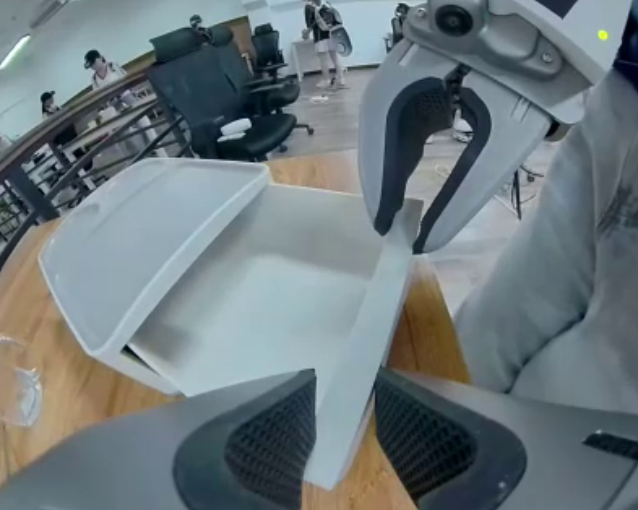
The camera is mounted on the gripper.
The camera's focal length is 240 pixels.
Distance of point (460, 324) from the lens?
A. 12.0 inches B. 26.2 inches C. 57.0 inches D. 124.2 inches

B. 26.2 inches

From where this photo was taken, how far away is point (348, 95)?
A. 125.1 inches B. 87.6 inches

A. 125.1 inches

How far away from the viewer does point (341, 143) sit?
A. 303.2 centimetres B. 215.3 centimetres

B. 215.3 centimetres

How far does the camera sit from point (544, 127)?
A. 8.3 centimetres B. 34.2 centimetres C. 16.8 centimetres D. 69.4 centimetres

A. 8.3 centimetres

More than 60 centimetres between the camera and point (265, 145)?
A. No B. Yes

B. Yes

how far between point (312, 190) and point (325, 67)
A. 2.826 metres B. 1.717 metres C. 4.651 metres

C. 4.651 metres

